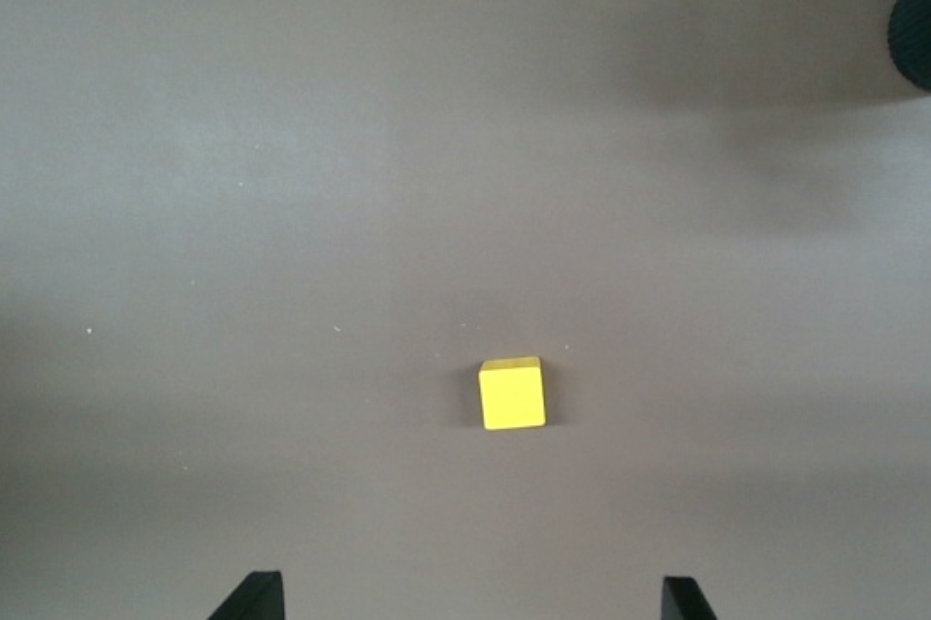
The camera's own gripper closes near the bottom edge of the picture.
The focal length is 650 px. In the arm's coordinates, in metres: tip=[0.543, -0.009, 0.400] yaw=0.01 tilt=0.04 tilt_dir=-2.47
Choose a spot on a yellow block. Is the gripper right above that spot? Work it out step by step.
Yellow block: at (511, 381)
Where the gripper would land: (516, 371)
Gap right in the image ≈ -0.005 m
Gap up in the image ≈ -0.008 m
Image right, in the arm's axes = (cos(yaw), sin(yaw)) = (cos(0.01), sin(0.01)) = (1.000, 0.010)
Image up, in the arm's axes = (-sin(yaw), cos(yaw)) = (-0.010, 1.000)
Move = gap right × image right + gap up × image up = -0.005 × (1.000, 0.010) + (-0.008) × (-0.010, 1.000) = (-0.005, -0.008) m
Target = tip + move = (0.543, -0.009) + (-0.005, -0.008) = (0.538, -0.017) m
Distance to move = √((-0.005)² + (-0.008)²) = 0.009 m
Lined up (within 0.02 m)? 0.009 < 0.02, so yes
